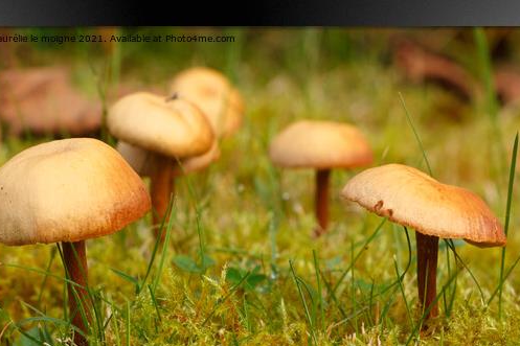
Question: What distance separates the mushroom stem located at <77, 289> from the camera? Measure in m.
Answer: 0.202 m.

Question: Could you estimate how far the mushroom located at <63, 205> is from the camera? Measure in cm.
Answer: 17.4 cm.

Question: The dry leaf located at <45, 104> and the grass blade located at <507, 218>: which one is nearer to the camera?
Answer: The grass blade.

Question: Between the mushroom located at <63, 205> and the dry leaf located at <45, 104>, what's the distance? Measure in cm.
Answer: 18.8 cm.

